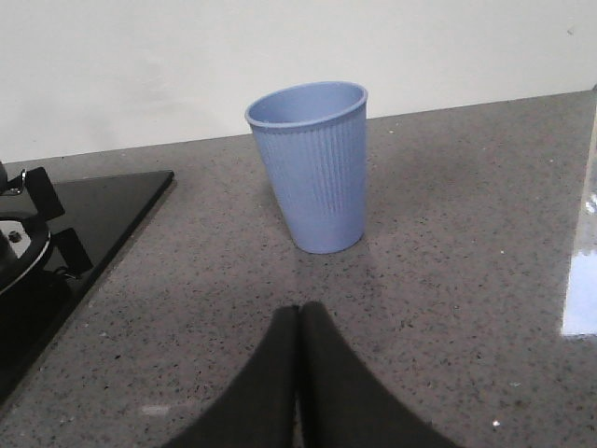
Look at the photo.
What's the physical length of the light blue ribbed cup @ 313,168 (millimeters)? 122 mm
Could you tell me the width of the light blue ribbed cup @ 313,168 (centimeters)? 6.7 cm
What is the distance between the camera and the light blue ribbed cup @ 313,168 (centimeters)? 28.3 cm
